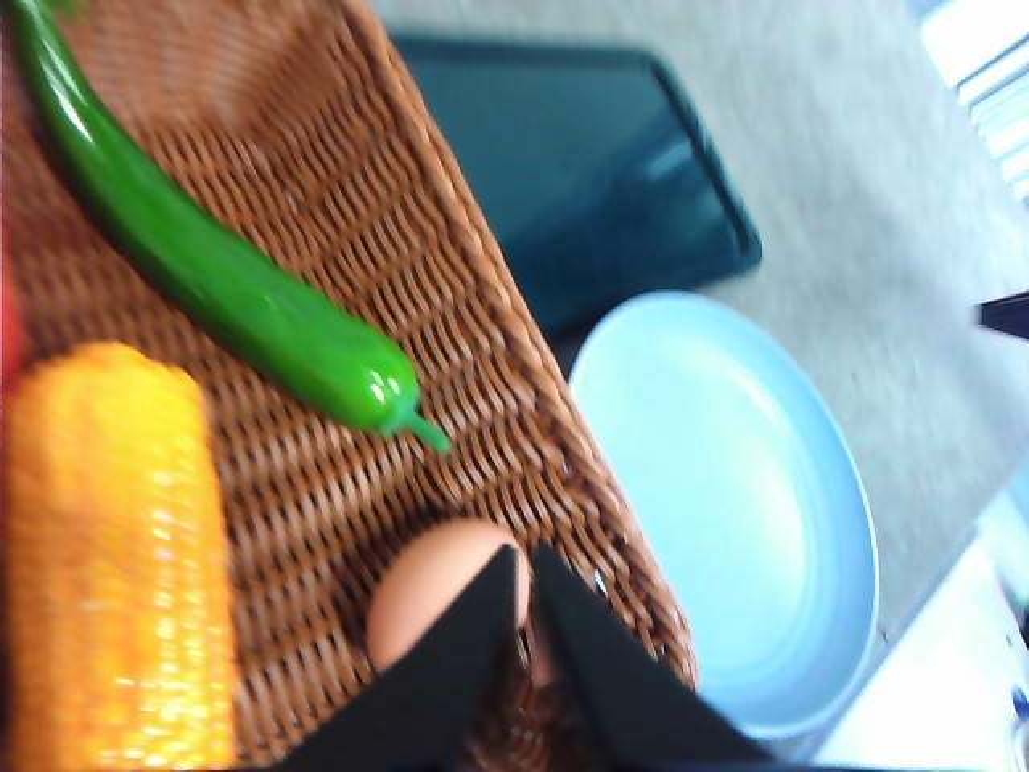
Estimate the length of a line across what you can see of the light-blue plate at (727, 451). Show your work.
Physical size ≈ 21.4 cm
Edge pixels: (655, 293), (834, 709)
Size in pixels = √((834 − 655)² + (709 − 293)²) = 453 px
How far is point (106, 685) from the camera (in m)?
0.15
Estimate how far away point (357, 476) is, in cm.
25.2
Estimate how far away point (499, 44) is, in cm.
40.0
